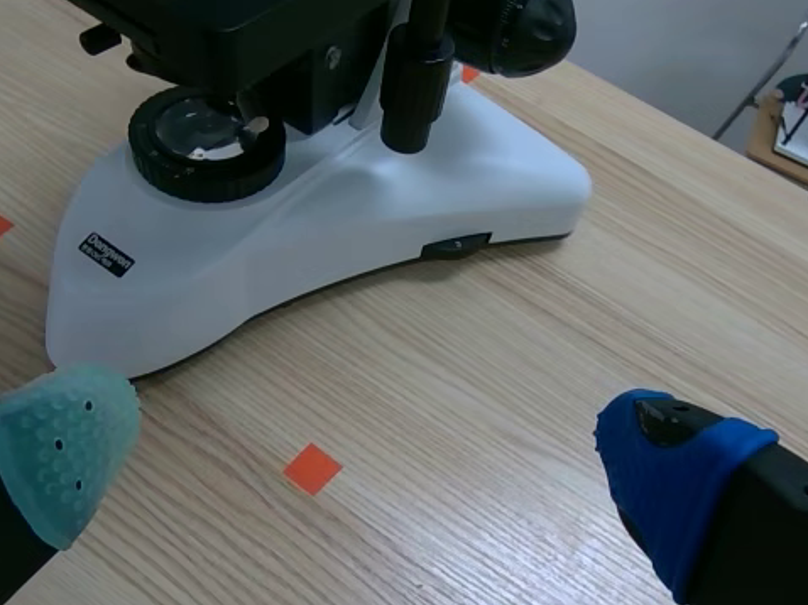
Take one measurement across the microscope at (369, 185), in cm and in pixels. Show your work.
True span ≈ 26.6 cm
Opposite edges: (80, 185), (590, 185)
Span in the image = 590 − 80 = 510 px
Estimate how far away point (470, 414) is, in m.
0.33
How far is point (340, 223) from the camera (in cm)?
30.8
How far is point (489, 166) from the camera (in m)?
0.35
